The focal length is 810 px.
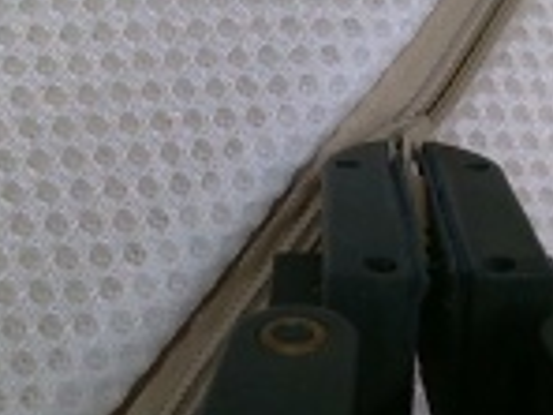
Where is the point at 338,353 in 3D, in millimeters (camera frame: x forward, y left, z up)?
(68, -5, -12)

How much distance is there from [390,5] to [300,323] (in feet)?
0.21

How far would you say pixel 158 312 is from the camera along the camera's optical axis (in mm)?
107

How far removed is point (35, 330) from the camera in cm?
10.7

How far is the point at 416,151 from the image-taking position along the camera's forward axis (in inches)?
4.16

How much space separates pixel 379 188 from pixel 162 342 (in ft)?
0.12

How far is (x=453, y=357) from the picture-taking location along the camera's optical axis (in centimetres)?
7.8

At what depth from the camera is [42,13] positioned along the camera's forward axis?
120 millimetres

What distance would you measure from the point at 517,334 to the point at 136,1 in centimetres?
7.9

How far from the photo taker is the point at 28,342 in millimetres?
106

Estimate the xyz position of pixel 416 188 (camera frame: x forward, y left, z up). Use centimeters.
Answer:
(9.8, -1.7, 0.2)

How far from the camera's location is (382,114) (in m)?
0.11

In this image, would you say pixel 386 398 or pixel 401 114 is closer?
pixel 386 398

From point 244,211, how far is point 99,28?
3.5 cm

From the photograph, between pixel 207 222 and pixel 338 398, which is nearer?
pixel 338 398

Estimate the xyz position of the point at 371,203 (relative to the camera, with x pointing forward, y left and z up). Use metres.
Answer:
(0.089, -0.011, 0.000)

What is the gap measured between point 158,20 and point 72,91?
0.02 meters

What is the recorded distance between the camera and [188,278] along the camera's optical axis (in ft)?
0.35

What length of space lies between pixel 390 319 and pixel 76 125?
0.05 metres

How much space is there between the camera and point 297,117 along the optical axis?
4.47 inches
